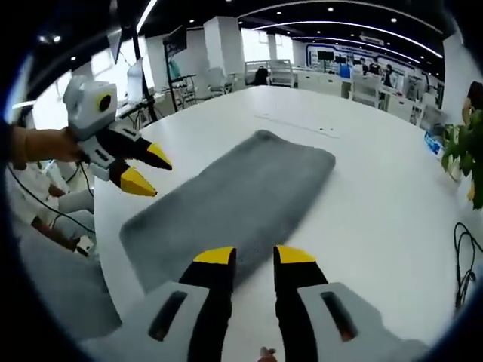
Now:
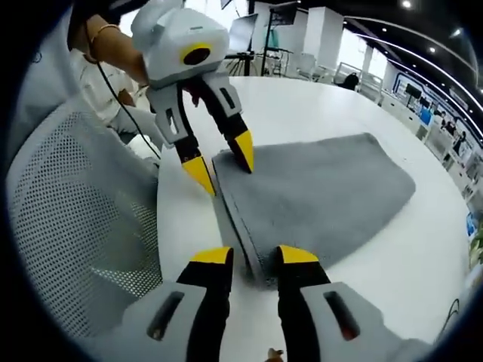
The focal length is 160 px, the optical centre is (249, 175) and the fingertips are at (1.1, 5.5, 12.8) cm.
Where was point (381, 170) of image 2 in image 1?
[289, 158]
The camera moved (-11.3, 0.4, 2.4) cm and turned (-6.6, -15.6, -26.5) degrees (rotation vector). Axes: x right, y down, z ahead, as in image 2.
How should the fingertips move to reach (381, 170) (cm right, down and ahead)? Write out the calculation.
Match in image 1: (289, 158)
Lens distortion: too large to triangulate
Estimated depth ≈ 22.4 cm
Right of the camera ≈ 24.8 cm
Down from the camera ≈ -0.9 cm
Offset = (right, down, depth) - fingertips = (24.8, -0.9, 22.4) - (1.1, 5.5, 12.8) = (23.7, -6.4, 9.6) cm
Would closing now pinch that exact spot? no
